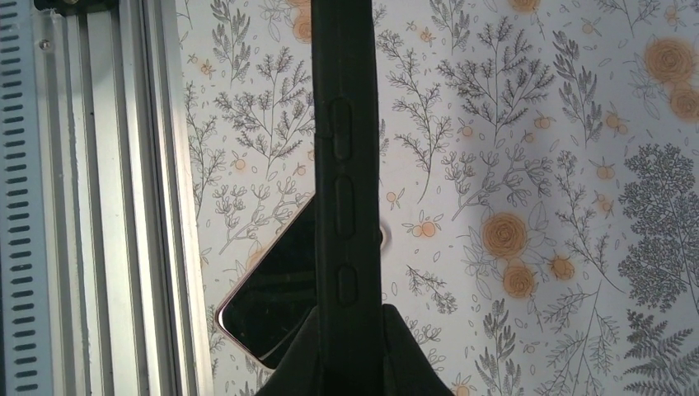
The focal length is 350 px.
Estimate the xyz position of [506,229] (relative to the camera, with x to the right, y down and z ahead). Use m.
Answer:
(0.134, 0.025, 0.305)

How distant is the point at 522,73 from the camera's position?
31.8 centimetres

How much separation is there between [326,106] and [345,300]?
0.04m

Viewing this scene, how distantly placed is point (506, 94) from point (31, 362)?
47.0 centimetres

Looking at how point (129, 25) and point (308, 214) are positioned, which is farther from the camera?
point (129, 25)

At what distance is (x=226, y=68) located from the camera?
1.059 ft

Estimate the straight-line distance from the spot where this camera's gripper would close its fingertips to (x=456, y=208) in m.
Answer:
0.23

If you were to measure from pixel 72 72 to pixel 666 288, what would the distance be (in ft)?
1.83

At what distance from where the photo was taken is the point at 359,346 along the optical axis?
6.4cm

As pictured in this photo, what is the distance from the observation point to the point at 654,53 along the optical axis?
1.043 feet

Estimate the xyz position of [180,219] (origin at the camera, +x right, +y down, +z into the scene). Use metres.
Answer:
(-0.150, 0.016, 0.312)

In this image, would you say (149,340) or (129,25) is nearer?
(149,340)

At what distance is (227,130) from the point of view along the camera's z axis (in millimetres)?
317

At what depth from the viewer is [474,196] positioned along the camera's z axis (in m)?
0.31

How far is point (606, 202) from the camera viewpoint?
0.31m

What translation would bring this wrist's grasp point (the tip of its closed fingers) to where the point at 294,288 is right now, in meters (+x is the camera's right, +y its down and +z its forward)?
(-0.049, 0.038, 0.199)

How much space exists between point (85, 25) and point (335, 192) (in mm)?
396

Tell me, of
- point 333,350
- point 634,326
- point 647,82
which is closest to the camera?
point 333,350

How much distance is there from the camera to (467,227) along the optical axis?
12.03 inches

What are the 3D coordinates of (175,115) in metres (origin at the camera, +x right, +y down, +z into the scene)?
(-0.160, -0.078, 0.320)

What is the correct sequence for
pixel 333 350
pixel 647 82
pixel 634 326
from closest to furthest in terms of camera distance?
pixel 333 350 → pixel 634 326 → pixel 647 82

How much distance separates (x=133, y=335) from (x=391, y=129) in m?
0.28

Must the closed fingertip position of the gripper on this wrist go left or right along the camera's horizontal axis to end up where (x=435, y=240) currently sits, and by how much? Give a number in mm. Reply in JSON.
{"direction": "right", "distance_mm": 71}

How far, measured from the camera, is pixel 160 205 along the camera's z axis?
0.31 m

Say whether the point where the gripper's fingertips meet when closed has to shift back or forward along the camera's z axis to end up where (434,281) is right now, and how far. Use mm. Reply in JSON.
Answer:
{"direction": "forward", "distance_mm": 206}

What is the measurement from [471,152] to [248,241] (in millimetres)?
210

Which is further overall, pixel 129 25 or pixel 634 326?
pixel 129 25
